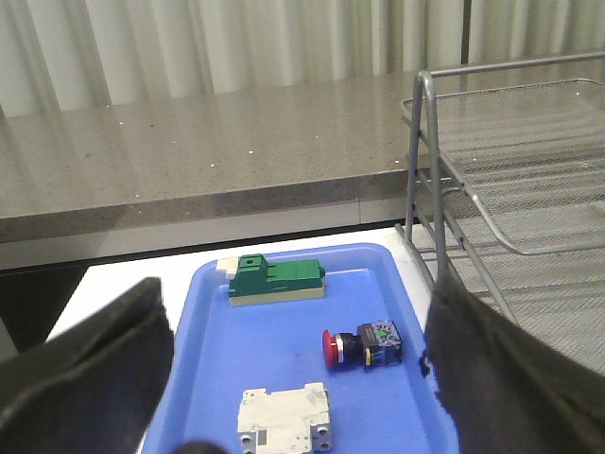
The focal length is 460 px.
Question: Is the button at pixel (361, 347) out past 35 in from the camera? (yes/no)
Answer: no

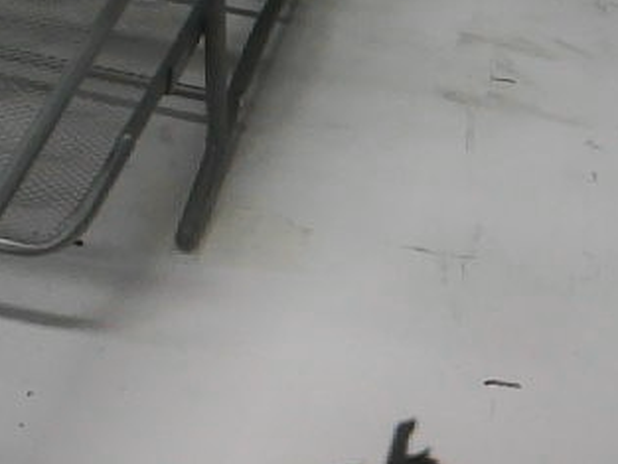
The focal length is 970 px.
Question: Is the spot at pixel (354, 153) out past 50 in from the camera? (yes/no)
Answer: no

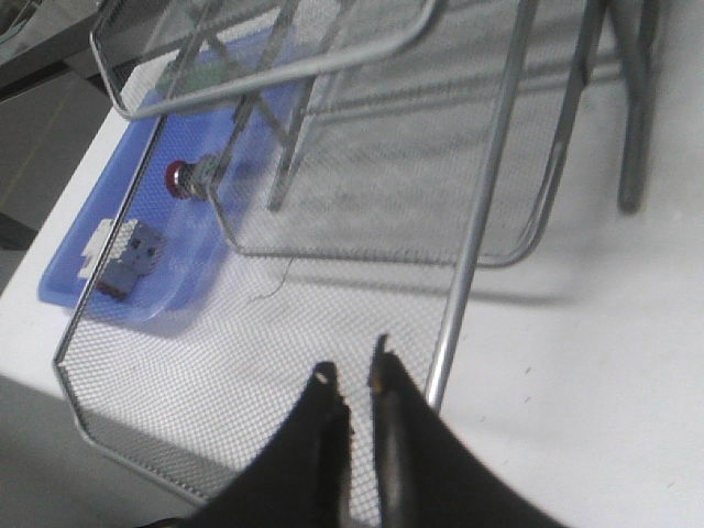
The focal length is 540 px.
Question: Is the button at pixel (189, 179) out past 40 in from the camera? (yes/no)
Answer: no

